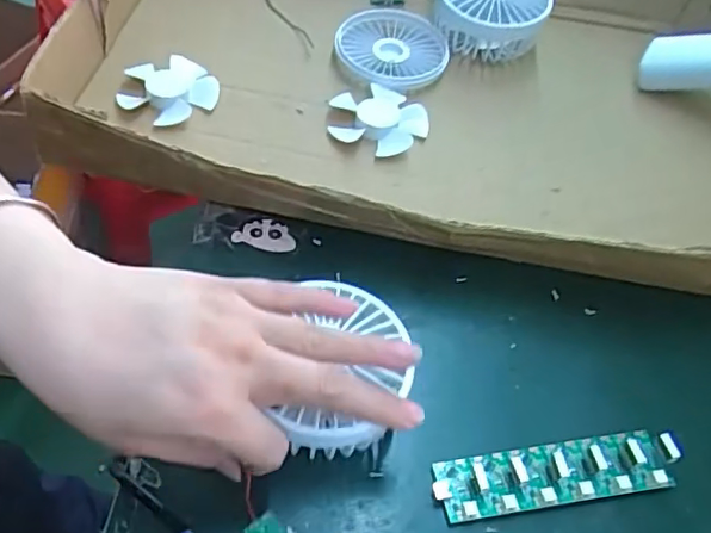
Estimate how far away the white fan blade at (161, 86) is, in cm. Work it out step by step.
Edge pixels: (117, 106), (216, 77)
Real size ≈ 7.4 cm
Size in the image = √((216 − 117)² + (106 − 77)²) = 103 px
Focal length ≈ 670 px
Depth = focal length × real size ÷ size in the image = 670 × 7.4 ÷ 103 = 48.1 cm
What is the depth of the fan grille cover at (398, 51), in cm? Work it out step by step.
Edge pixels: (333, 52), (450, 52)
Real size ≈ 9.1 cm
Size in the image = 450 − 333 = 117 px
Depth = focal length × real size ÷ size in the image = 670 × 9.1 ÷ 117 = 52.1 cm
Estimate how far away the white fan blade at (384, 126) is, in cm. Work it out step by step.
Edge pixels: (331, 99), (425, 139)
Real size ≈ 7.5 cm
Size in the image = √((425 − 331)² + (139 − 99)²) = 102 px
Depth = focal length × real size ÷ size in the image = 670 × 7.5 ÷ 102 = 49.3 cm
